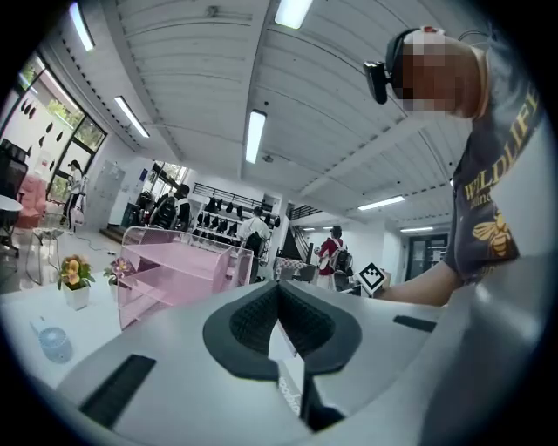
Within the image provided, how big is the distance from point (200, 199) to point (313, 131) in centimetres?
788.6

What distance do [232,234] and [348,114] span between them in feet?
10.134

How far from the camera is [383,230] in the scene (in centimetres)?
408.4

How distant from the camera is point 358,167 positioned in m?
2.270

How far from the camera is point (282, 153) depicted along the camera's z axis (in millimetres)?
2494

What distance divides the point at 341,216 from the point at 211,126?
183.97 inches

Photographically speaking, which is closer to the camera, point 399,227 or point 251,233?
point 251,233

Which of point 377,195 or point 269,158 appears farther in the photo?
point 377,195

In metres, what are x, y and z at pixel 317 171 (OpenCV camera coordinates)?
(0.889, -1.103, 2.762)

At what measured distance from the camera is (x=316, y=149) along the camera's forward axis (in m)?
2.144

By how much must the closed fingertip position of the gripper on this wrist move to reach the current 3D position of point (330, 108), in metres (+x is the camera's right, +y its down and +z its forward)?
(0.662, -1.500, 1.212)

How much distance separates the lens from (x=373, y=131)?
1418mm

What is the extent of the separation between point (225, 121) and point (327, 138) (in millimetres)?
1746

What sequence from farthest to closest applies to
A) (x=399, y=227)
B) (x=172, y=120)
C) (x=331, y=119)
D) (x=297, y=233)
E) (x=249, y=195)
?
(x=249, y=195)
(x=297, y=233)
(x=399, y=227)
(x=172, y=120)
(x=331, y=119)

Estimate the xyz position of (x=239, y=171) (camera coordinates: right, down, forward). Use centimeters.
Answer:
(-99.5, -127.8, 320.7)

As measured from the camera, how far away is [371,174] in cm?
231.1

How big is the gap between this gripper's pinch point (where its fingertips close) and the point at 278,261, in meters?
3.346

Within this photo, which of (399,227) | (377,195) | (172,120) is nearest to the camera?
(172,120)

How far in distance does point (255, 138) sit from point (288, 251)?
5684 millimetres

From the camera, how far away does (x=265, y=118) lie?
4.398 feet

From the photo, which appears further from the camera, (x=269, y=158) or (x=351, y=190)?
(x=351, y=190)

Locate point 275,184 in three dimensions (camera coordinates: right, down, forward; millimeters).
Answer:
(-59, -1109, 3921)

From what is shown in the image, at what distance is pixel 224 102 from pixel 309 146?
1.570m

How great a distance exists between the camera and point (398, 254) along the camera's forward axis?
425.6 cm

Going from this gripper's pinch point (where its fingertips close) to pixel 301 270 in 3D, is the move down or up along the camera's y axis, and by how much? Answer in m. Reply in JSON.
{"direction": "down", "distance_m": 1.229}

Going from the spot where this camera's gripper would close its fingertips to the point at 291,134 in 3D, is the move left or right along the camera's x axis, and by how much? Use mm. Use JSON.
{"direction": "right", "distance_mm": 220}

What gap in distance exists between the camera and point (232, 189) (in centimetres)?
822.1
